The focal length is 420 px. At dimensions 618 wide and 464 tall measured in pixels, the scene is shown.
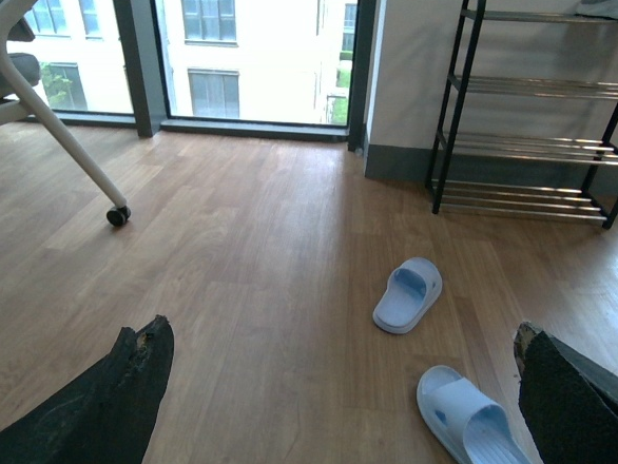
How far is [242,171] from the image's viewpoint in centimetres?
145.5

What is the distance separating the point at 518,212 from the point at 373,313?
641 mm

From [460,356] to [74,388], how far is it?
2.564ft

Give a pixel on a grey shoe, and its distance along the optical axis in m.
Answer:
(611,0), 1.017 m

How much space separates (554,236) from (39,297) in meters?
1.251

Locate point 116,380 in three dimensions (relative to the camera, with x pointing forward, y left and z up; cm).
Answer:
(7.6, 3.6, -2.7)

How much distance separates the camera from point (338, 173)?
1.453 meters

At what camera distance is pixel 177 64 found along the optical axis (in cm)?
187.3

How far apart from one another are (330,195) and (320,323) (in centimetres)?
56.5

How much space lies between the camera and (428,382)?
679 millimetres

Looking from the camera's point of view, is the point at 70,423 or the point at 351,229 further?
the point at 351,229

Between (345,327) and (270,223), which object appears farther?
(270,223)

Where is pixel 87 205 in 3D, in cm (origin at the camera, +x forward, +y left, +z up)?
(121.9, 65.1, 7.9)

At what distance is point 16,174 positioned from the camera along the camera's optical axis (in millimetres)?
1394

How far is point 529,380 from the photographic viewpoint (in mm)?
93

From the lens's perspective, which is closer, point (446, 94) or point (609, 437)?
point (609, 437)

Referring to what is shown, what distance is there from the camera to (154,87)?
172.0cm

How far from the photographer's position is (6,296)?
2.835 ft
